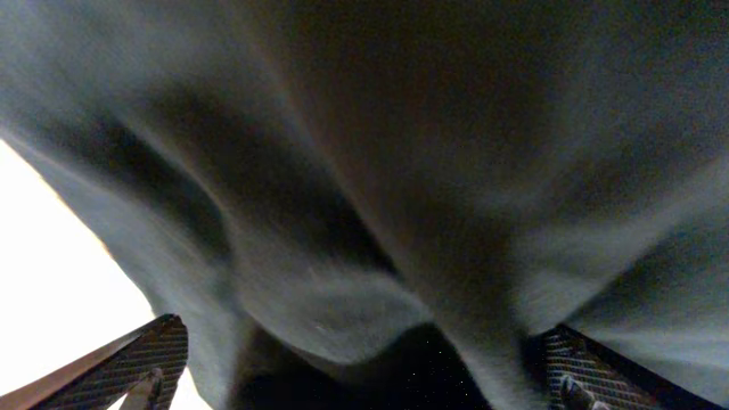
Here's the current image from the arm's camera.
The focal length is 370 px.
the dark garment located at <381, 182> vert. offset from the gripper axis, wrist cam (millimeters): 42 up
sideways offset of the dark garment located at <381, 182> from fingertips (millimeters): 4 right
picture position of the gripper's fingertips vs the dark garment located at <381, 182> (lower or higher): lower
